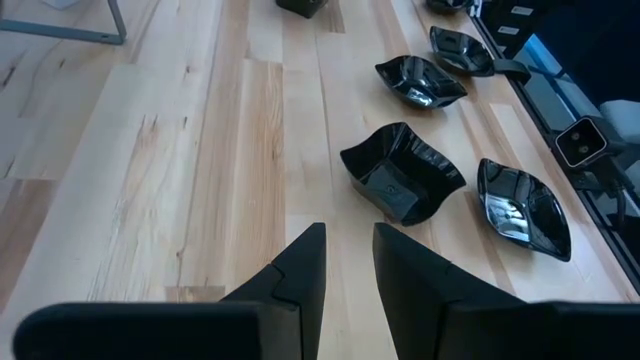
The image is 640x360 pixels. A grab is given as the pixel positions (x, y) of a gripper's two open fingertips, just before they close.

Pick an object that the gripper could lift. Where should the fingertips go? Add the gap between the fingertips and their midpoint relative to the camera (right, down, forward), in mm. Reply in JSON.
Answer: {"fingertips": [[471, 223], [565, 264]], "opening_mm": 90, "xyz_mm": [175, 54, 287]}

